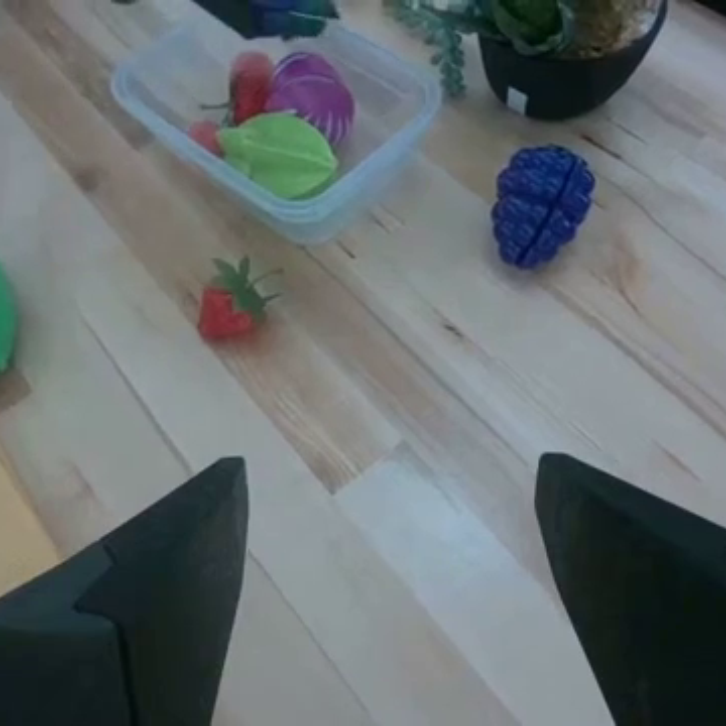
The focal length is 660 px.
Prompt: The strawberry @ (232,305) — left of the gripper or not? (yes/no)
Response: yes

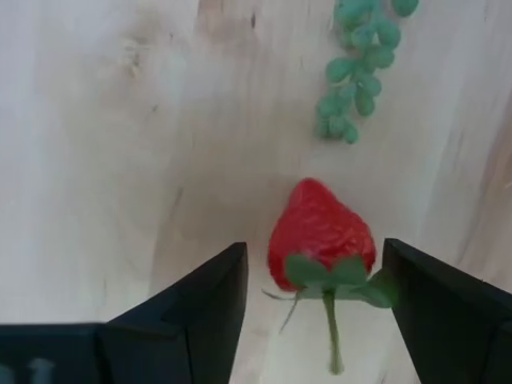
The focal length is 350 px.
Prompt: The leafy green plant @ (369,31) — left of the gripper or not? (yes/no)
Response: no

